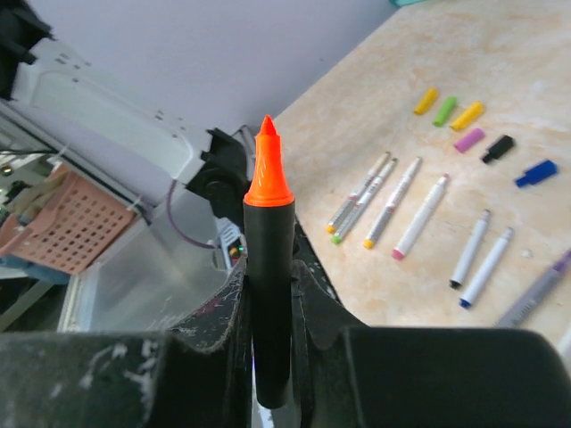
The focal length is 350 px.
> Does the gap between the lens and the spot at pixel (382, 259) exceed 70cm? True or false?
False
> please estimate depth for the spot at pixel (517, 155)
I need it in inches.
About 13.8in
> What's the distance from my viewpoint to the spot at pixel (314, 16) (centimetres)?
About 68.0cm
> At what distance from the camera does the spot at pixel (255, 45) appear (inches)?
About 26.8in
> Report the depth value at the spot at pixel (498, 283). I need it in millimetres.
About 298mm
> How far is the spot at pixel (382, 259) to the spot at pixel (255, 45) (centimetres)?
About 51.6cm
